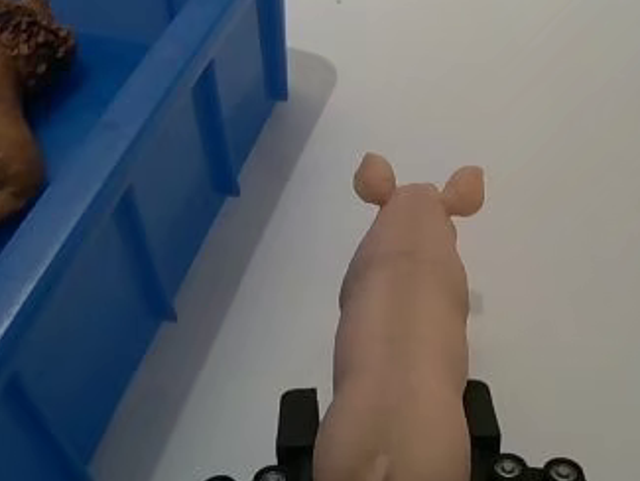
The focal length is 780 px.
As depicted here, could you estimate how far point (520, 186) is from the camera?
0.807 ft

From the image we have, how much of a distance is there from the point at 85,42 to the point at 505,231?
0.167 meters

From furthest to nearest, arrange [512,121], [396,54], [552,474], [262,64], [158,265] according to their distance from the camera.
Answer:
[396,54] > [512,121] > [262,64] > [158,265] > [552,474]

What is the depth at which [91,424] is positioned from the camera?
0.183 meters

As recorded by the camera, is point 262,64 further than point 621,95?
No

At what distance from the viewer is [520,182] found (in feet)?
0.811

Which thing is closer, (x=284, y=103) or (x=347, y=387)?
(x=347, y=387)

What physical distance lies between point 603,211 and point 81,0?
0.635 ft

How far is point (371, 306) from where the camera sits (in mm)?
161

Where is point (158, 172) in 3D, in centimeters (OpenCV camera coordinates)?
(-3.7, -1.6, 18.2)

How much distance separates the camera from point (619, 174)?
24.9 cm

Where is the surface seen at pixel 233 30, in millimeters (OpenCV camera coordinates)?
(-23, -56, 207)

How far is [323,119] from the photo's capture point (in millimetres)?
267

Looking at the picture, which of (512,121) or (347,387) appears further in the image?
(512,121)

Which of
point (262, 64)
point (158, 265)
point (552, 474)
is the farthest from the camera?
point (262, 64)

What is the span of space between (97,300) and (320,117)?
0.124 metres

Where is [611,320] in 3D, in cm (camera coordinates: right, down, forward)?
(8.2, 2.2, 21.3)

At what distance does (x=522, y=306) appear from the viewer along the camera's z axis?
21.7 cm

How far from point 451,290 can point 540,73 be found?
148 mm

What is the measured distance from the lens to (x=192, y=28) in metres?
0.182

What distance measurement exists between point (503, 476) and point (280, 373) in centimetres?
7.4

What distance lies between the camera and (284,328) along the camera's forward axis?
8.36 inches

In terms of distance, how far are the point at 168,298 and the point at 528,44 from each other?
0.572ft
